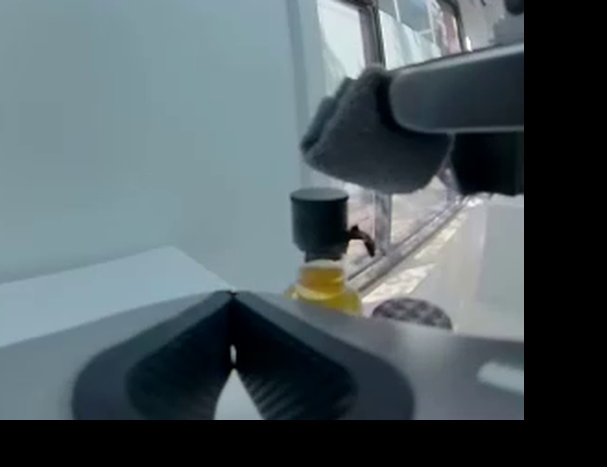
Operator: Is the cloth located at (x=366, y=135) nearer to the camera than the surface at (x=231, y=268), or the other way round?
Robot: cloth located at (x=366, y=135)
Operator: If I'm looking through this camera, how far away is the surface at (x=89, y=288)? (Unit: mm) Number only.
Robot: 409
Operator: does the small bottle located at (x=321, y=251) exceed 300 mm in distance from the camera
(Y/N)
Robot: N
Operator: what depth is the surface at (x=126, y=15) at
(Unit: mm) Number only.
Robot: 426
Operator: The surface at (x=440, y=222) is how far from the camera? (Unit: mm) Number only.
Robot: 2320
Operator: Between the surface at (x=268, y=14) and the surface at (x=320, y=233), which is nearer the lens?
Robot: surface at (x=320, y=233)
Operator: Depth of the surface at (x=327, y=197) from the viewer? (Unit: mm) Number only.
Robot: 148
